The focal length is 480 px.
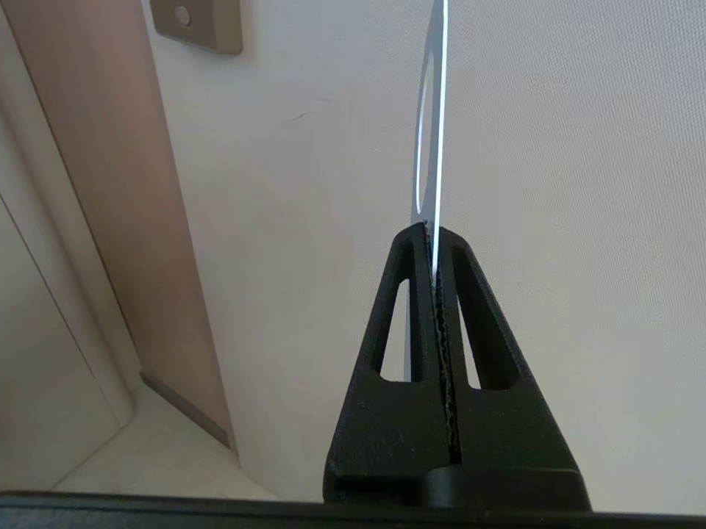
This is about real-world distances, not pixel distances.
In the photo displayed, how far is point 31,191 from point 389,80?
62.1 centimetres

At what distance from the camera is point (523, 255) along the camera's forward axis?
12.01 inches

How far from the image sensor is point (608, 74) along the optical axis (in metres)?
0.22

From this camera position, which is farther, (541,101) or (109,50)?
(109,50)

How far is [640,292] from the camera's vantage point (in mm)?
268

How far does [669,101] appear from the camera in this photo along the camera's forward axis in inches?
8.32

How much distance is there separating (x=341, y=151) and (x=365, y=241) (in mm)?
77

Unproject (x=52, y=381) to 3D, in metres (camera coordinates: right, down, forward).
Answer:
(-0.502, 0.197, 0.820)

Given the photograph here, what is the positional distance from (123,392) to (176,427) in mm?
125

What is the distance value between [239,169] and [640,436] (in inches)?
15.35

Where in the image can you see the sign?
[434,125]

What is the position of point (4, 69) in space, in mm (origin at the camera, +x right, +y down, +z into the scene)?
(-438, -246, 621)

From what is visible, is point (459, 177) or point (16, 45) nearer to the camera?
point (459, 177)

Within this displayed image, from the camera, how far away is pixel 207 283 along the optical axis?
1.939 feet

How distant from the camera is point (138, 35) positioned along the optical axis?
0.46m

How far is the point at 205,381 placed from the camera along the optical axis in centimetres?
83.9

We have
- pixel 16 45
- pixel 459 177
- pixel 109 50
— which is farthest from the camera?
pixel 16 45

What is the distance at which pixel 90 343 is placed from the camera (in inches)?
34.00
